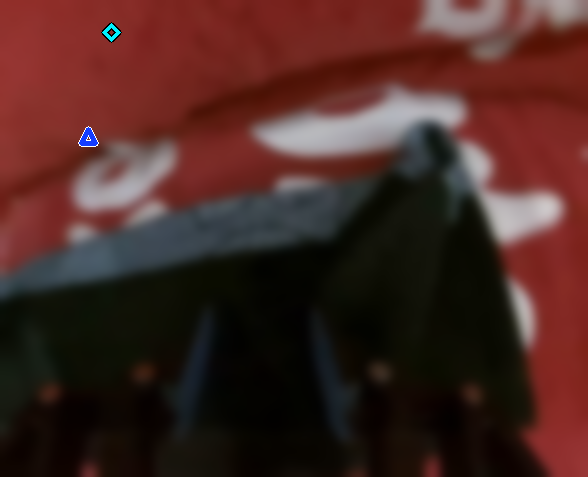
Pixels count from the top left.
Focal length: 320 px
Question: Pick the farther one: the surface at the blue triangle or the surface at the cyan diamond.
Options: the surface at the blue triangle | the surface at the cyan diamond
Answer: the surface at the blue triangle

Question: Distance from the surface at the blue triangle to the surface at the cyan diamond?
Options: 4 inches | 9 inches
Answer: 4 inches

